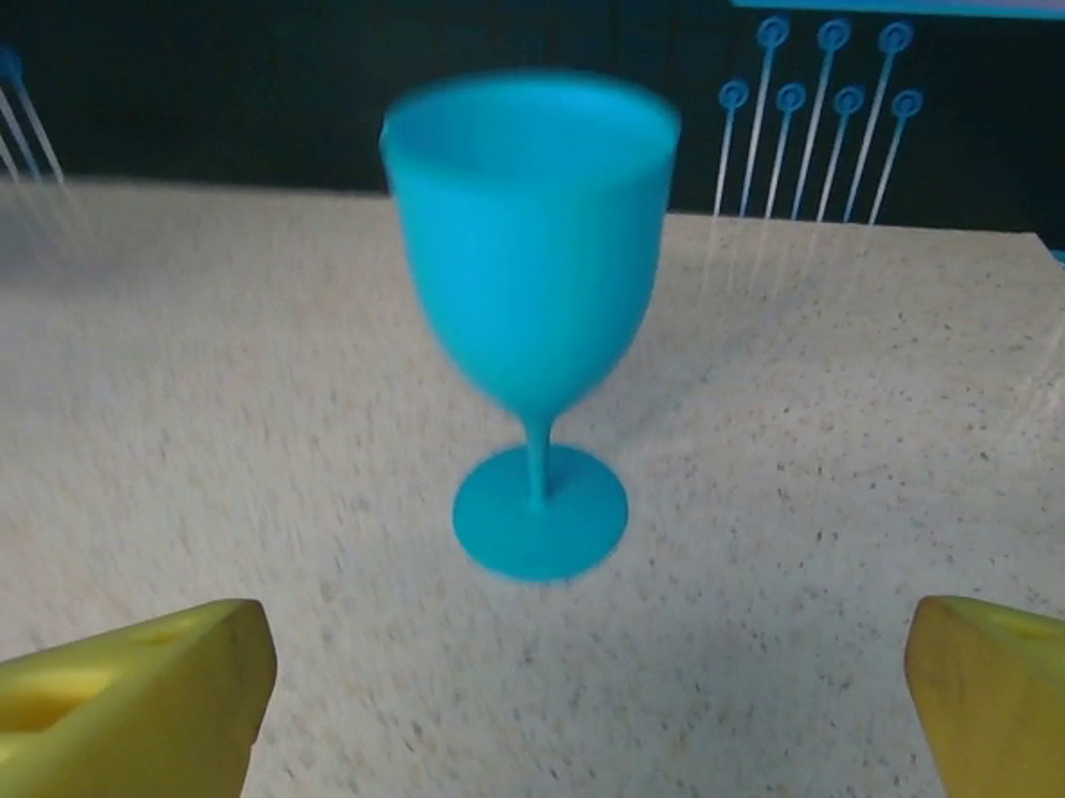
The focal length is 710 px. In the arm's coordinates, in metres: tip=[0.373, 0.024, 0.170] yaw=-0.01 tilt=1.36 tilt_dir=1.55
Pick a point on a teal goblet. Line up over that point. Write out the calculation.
Teal goblet: pixel (535, 295)
Going straight down, the gripper lands: below the image
Offset right in the image ≈ -0.013 m
Offset up in the image ≈ 0.108 m
Image right, in the arm's axes = (cos(yaw), sin(yaw)) = (cos(-0.01), sin(-0.01)) = (1.000, -0.010)
Image up, in the arm's axes = (-sin(yaw), cos(yaw)) = (0.010, 1.000)
Move = offset right * image right + offset up * image up = -0.013 * (1.000, -0.010) + 0.108 * (0.010, 1.000) = (-0.012, 0.108) m
New position = tip + move = (0.373, 0.024) + (-0.012, 0.108) = (0.361, 0.132) m
Distance to move = sqrt((-0.012)^2 + 0.108^2) = 0.109 m
Lined up already (within 0.02 m)? 0.109 >= 0.02, so no
